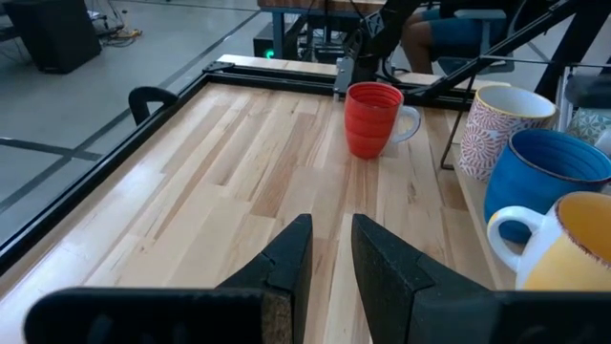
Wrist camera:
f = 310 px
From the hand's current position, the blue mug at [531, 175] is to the right.
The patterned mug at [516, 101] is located 39.1 cm from the end effector's fingertips.
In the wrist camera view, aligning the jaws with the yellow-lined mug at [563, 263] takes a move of 17.4 cm to the right and 8.0 cm down.
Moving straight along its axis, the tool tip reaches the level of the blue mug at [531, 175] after 17.5 cm.
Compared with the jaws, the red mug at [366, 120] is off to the right.
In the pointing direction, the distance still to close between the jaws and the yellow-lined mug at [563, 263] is 8.9 cm.
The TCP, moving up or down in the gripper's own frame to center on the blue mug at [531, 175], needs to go 4.4 cm down.
